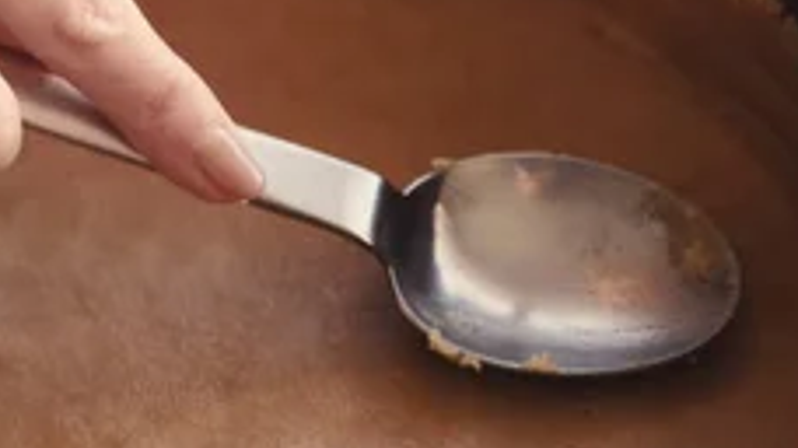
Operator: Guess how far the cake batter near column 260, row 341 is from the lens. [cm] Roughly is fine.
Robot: 54 centimeters
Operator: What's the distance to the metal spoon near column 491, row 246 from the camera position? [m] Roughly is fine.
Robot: 0.55 meters
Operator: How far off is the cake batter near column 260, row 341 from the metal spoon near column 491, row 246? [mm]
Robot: 39 millimeters
